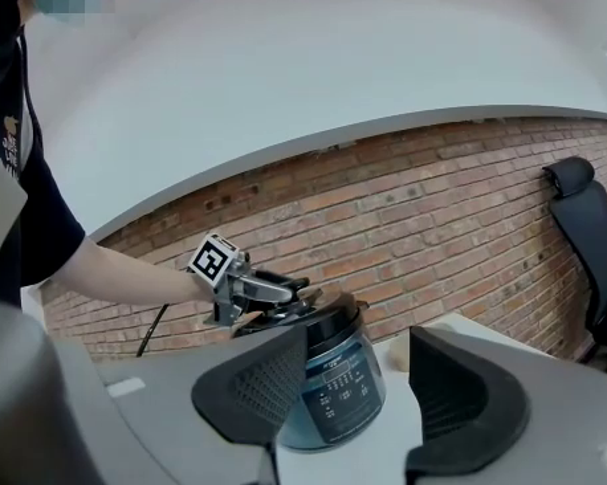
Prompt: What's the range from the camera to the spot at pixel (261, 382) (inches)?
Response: approximately 3.2 in

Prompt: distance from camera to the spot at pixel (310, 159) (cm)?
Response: approximately 69.2 cm

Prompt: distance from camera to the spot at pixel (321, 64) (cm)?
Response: approximately 57.4 cm

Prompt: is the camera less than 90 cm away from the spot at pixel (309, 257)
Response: yep

